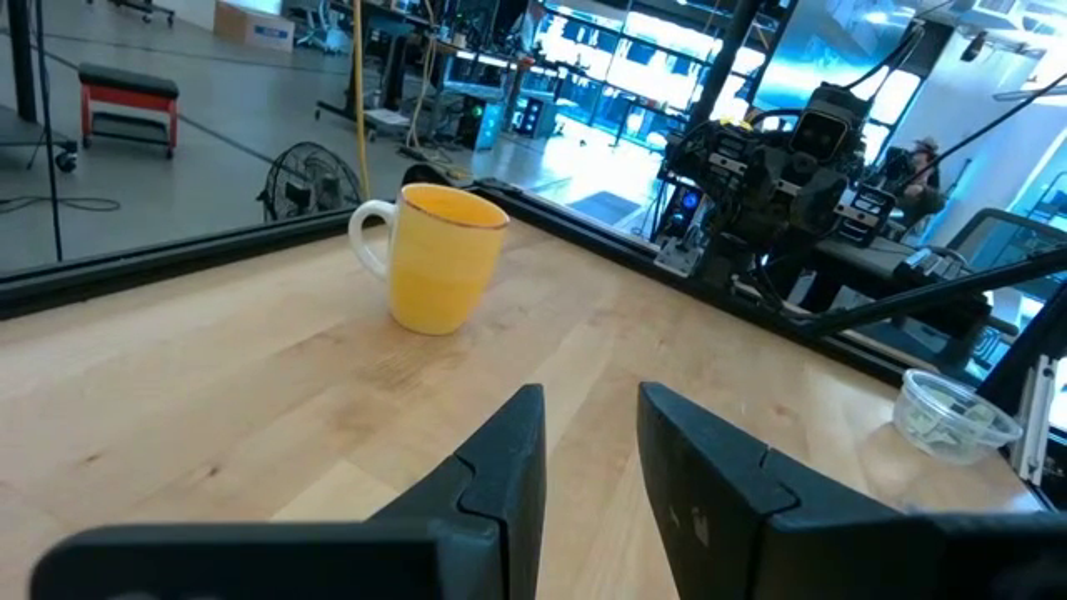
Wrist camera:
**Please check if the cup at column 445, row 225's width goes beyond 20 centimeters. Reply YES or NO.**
NO.

